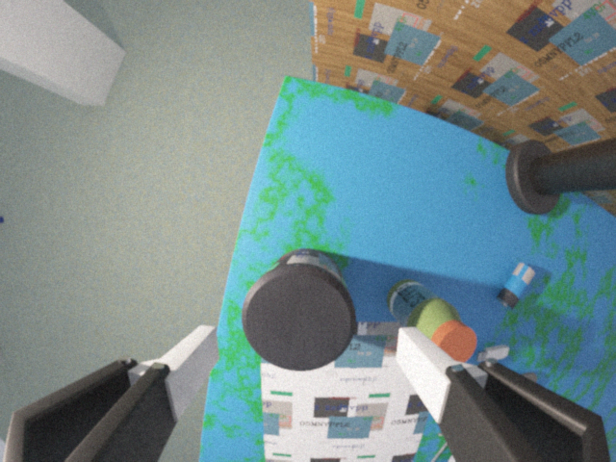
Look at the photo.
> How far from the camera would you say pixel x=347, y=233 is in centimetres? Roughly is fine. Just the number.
27
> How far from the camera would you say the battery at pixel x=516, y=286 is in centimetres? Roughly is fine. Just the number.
24
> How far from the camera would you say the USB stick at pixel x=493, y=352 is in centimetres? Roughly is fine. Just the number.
26
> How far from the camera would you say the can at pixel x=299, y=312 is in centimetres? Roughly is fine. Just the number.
16
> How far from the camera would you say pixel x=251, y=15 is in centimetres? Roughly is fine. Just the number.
104
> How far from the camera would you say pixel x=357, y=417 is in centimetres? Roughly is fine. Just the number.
28
